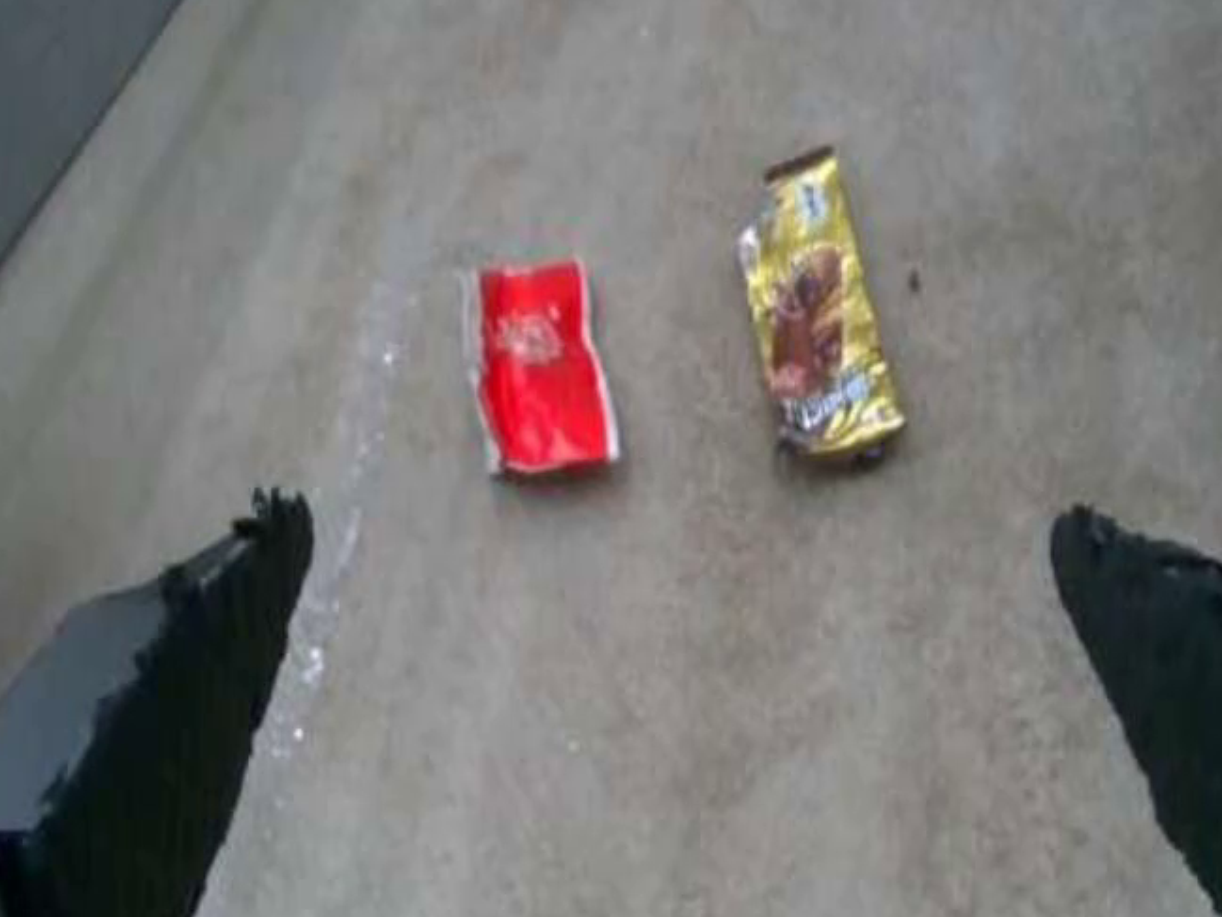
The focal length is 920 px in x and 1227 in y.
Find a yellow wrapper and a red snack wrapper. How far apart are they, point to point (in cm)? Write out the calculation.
Yellow wrapper: pixel (827, 370), depth: about 55.6 cm
Red snack wrapper: pixel (531, 356), depth: about 59.1 cm
Difference across the image: about 18.2 cm
Depth difference = 59.1 - 55.6 = 3.5 cm
Total distance = sqrt(difference across the image^2 + depth difference^2) = sqrt(18.2^2 + 3.5^2) = 18.5 cm
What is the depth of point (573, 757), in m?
0.492
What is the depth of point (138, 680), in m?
0.085
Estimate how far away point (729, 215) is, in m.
0.669
